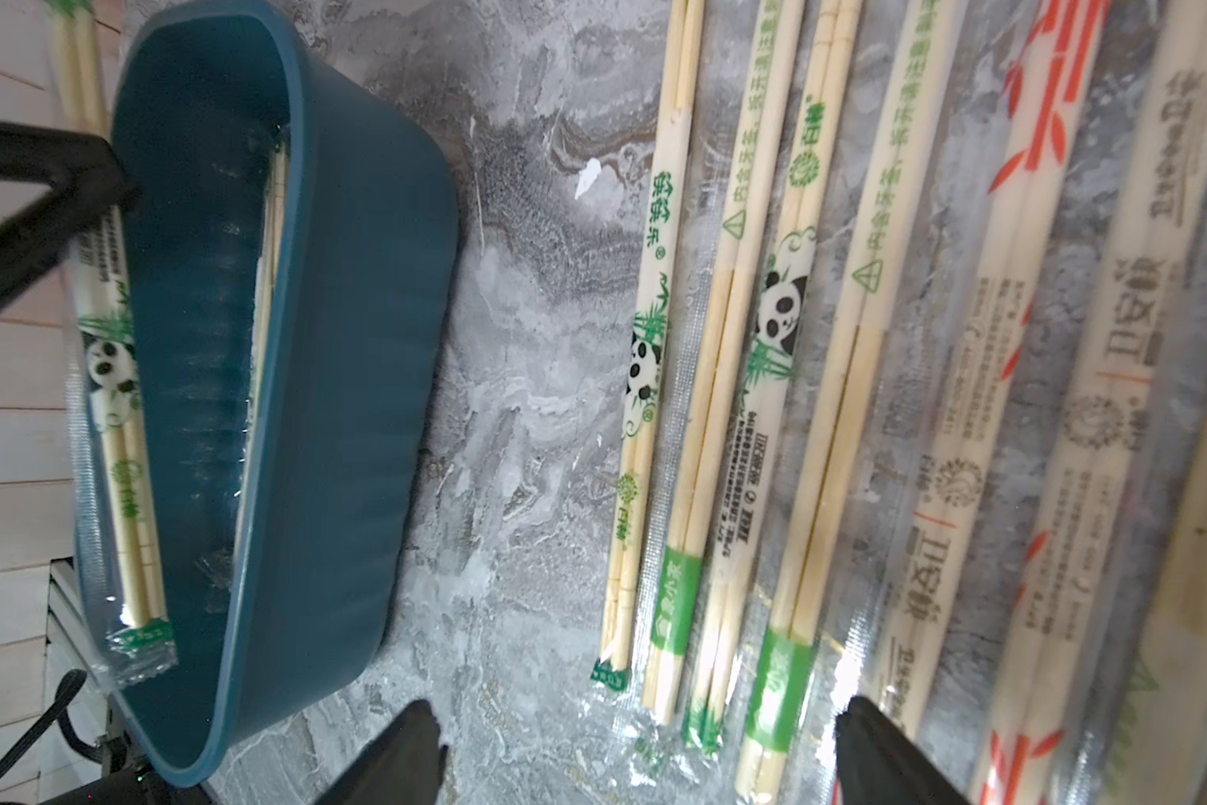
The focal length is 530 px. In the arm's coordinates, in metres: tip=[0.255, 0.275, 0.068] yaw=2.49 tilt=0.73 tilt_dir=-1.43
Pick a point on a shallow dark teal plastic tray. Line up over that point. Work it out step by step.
Shallow dark teal plastic tray: pixel (220, 77)
Where the gripper would land: (755, 640)
Error right in the picture ~ -0.208 m
Error up in the picture ~ 0.184 m
Picture right, in the arm's axes = (cos(yaw), sin(yaw)) = (cos(2.49), sin(2.49)) = (-0.795, 0.606)
Picture up, in the arm's axes = (-sin(yaw), cos(yaw)) = (-0.606, -0.795)
Move = error right * picture right + error up * picture up = -0.208 * (-0.795, 0.606) + 0.184 * (-0.606, -0.795) = (0.054, -0.272) m
Goal = tip + move = (0.255, 0.275) + (0.054, -0.272) = (0.309, 0.003) m
Length of the move = sqrt(0.054**2 + (-0.272)**2) = 0.277 m
Lined up before the move (within 0.02 m)? 0.277 >= 0.02, so no
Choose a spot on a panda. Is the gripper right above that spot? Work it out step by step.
Panda: pixel (782, 296)
Where the gripper would land: (755, 640)
Error right in the picture ~ 0.008 m
Error up in the picture ~ 0.082 m
Picture right, in the arm's axes = (cos(yaw), sin(yaw)) = (cos(2.49), sin(2.49)) = (-0.795, 0.606)
Picture up, in the arm's axes = (-sin(yaw), cos(yaw)) = (-0.606, -0.795)
Move = error right * picture right + error up * picture up = 0.008 * (-0.795, 0.606) + 0.082 * (-0.606, -0.795) = (-0.056, -0.060) m
Goal = tip + move = (0.255, 0.275) + (-0.056, -0.060) = (0.199, 0.215) m
Length of the move = sqrt((-0.056)**2 + (-0.060)**2) = 0.082 m
Lined up (within 0.02 m)? 0.082 >= 0.02, so no
